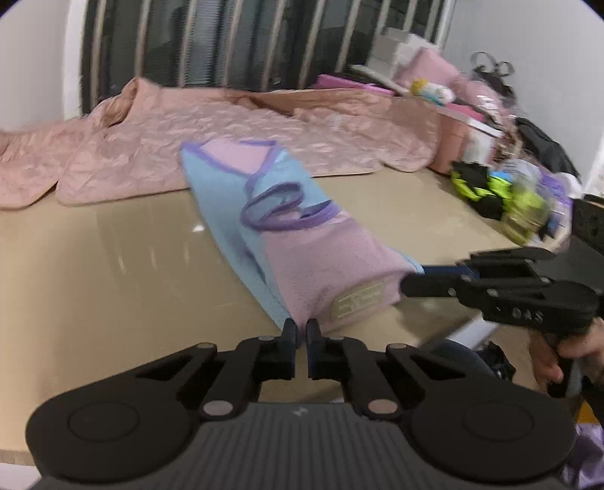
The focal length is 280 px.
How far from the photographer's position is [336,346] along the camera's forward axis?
10.1 cm

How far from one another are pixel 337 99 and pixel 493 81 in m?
0.652

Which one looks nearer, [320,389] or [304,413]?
[304,413]

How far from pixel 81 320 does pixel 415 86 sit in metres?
0.795

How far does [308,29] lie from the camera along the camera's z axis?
27.67 inches

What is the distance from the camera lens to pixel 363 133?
0.639m

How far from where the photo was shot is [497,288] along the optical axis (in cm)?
15.5

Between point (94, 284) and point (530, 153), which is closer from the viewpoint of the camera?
point (94, 284)

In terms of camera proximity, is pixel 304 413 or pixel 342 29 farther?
pixel 342 29

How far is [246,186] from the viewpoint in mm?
301

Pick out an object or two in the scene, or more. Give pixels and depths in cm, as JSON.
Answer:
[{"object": "pink quilted jacket", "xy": [251, 119], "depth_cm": 58.6}, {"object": "tan label", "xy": [358, 302], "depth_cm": 19.1}, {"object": "beige table", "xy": [113, 264], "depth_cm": 19.4}]

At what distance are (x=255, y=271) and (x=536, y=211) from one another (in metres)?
0.435

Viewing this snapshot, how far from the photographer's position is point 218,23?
1.981 ft

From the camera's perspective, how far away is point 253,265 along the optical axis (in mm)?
217

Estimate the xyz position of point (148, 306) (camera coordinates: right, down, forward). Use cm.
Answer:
(-10.6, 3.4, 17.3)

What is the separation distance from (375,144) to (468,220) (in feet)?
0.955

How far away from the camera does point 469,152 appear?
50.6 cm

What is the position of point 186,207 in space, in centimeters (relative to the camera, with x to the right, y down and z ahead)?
(-12.0, -5.1, 27.5)
